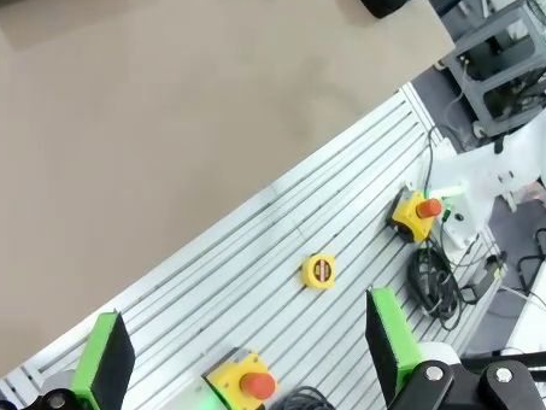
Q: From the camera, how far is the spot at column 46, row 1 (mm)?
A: 453 millimetres
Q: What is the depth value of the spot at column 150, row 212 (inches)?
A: 19 inches
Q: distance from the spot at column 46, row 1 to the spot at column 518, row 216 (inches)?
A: 121 inches
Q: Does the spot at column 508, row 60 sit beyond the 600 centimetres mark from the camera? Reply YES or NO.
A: NO
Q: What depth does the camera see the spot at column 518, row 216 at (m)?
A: 2.75 metres
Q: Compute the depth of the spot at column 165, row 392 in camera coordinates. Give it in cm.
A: 58 centimetres
